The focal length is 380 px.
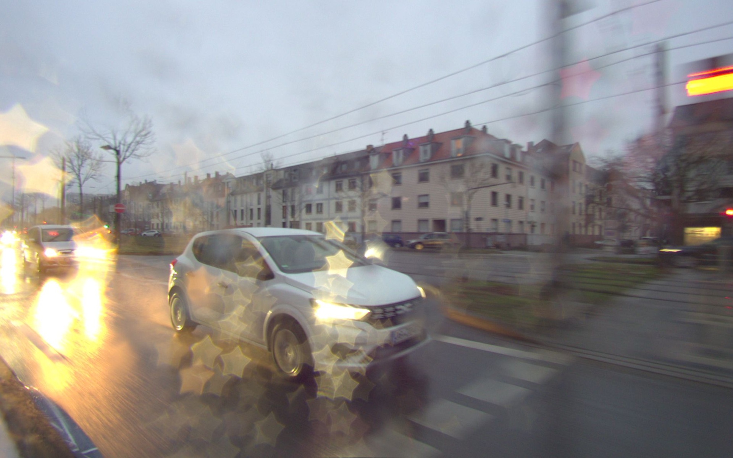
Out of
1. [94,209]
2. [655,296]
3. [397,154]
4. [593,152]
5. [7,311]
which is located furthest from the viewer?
[397,154]

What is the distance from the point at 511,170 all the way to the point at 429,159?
964 centimetres

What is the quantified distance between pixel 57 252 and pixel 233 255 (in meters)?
12.9

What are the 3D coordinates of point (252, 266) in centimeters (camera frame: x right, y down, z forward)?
(-137, 48, 483)

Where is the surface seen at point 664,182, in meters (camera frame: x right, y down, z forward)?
(11.23, -1.63, 14.07)

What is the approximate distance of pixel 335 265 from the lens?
531cm

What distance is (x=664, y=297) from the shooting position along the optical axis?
26.0 feet

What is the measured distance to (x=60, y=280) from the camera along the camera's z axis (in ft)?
44.6

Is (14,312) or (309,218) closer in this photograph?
(14,312)

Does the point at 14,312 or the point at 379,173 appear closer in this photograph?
the point at 14,312

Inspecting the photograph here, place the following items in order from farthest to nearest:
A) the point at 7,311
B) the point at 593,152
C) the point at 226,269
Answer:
the point at 593,152 > the point at 7,311 > the point at 226,269

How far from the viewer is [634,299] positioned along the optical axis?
300 inches

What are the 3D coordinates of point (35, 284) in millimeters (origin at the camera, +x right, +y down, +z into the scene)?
(-11363, 1937, 13308)

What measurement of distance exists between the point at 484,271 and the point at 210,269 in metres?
10.9

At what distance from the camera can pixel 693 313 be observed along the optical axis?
20.9 feet

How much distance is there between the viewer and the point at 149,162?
23.8 meters

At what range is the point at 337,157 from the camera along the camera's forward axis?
214 ft

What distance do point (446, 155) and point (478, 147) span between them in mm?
3859

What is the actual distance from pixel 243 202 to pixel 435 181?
4669 centimetres

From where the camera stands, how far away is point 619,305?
276 inches

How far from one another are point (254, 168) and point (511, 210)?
2969 cm

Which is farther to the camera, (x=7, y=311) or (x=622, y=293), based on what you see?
(x=622, y=293)

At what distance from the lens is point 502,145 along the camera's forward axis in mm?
44527
